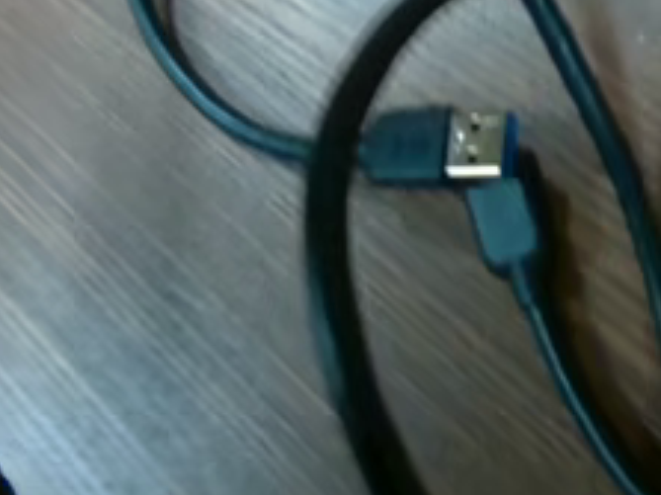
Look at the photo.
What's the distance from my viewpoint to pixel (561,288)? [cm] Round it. 18
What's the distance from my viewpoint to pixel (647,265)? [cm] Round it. 17
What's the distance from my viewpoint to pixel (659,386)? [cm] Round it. 17
